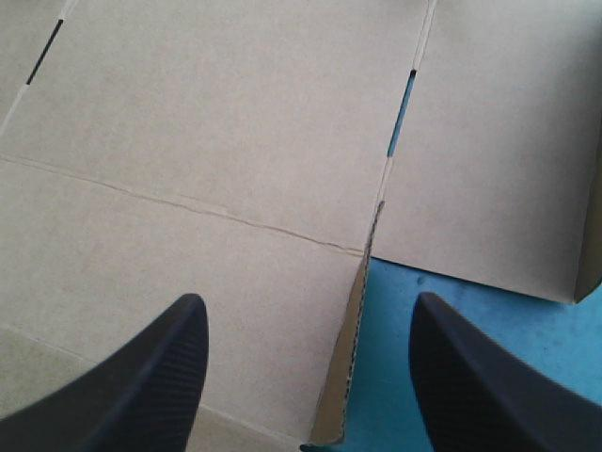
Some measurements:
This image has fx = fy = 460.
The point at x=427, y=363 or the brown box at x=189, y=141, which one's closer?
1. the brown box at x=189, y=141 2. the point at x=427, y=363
2

